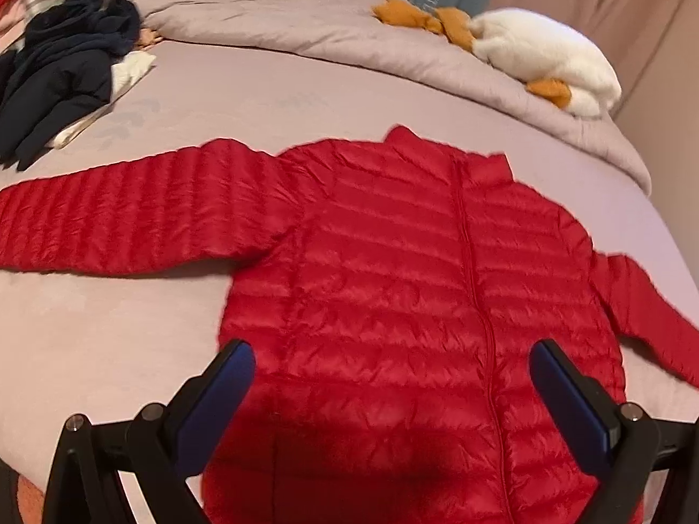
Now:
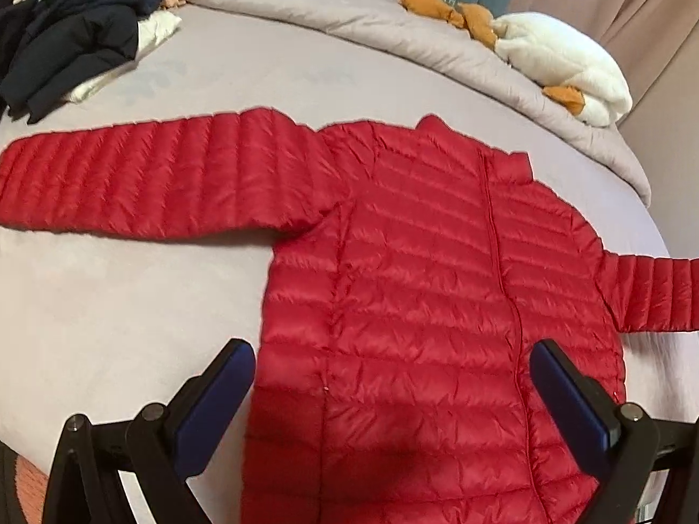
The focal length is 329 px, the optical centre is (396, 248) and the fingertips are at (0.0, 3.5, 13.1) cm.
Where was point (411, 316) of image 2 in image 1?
[365, 337]
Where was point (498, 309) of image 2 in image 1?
[467, 323]
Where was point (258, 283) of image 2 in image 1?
[217, 311]
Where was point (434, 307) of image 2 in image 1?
[391, 327]
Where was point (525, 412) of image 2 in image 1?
[499, 433]
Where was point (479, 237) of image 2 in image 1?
[449, 247]
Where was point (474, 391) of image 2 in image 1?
[436, 414]
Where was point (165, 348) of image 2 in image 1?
[136, 376]
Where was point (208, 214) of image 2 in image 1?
[168, 248]
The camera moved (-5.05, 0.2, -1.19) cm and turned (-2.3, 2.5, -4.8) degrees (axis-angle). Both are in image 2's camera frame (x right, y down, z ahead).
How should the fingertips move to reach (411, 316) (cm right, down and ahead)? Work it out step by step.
Same point in image 1: (365, 337)
Lens distortion: small
With the camera's turn undone = (365, 337) rotated by (2.3, -2.5, 4.8) degrees = (344, 320)
Disparity in x = 344 − 411 = -67 px
Pixels from centre = 344 − 396 = -52 px
Depth = (focal length × move right − pixels from centre × move ahead) / disparity = (329 × (-5.05) − (-52) × (-1.19)) / (-67) = (-1661.45 − 61.88) / (-67) = -1723.33 / (-67) = 25.7 cm
Right of the camera = (x − centre x) × depth / focal length = (411 − 396) × 25.7 / 329 = 1.2 cm
Down from the camera = (y − centre y) × depth / focal length = (316 − 248) × 25.7 / 329 = 5.3 cm
Offset = (right, down, depth) − fingertips = (1.2, 5.3, 25.7) − (0.0, 3.5, 13.1) = (1.2, 1.8, 12.6) cm
Is that point where the fingertips would close? no
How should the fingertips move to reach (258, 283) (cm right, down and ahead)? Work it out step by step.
Same point in image 1: (217, 311)
Lens distortion: too large to triangulate
Estimated depth ≈ 24.5 cm
Right of the camera ≈ -11.0 cm
Down from the camera ≈ 2.8 cm
Offset = (right, down, depth) − fingertips = (-11.0, 2.8, 24.5) − (0.0, 3.5, 13.1) = (-11.0, -0.7, 11.4) cm
Is that point where the fingertips would close? no
